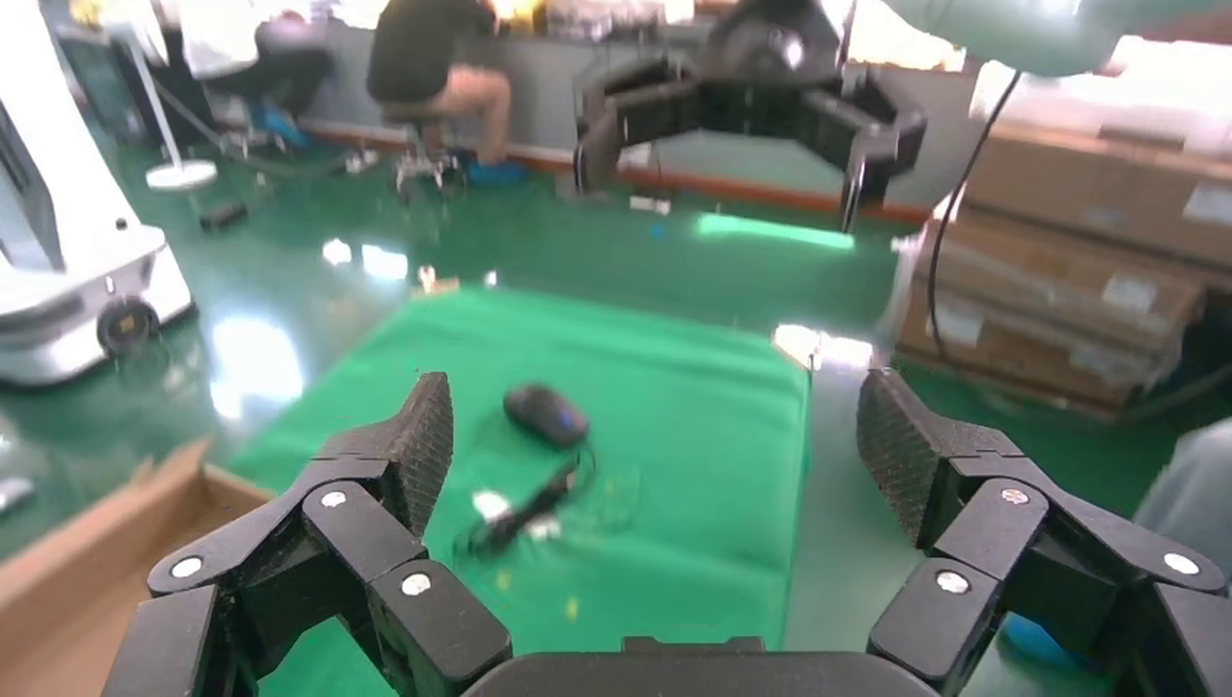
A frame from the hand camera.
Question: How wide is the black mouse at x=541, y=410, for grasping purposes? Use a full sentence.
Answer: Side to side, the width of the black mouse at x=541, y=410 is about 5.2 cm.

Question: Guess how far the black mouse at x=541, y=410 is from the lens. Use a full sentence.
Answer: The estimated depth of the black mouse at x=541, y=410 from the camera is 70.0 cm.

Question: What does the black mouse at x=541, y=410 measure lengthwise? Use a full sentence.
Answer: Measured end to end, the black mouse at x=541, y=410 is approximately 9.8 cm.

